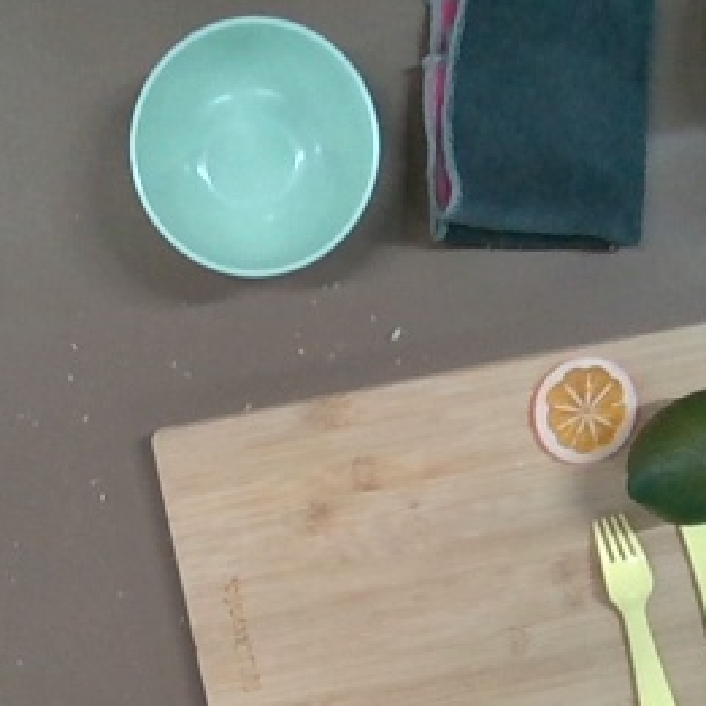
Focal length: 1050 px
Based on this photo, what's the distance between the yellow fork seen at x=626, y=563 and the mint green bowl seen at x=252, y=131? ~30.6 cm
Determine the physical width of the orange slice seen at x=588, y=401. ~5.6 cm
The mint green bowl seen at x=252, y=131: how wide? ~12.1 cm
depth from camera for the yellow fork seen at x=626, y=563 ~57.3 cm
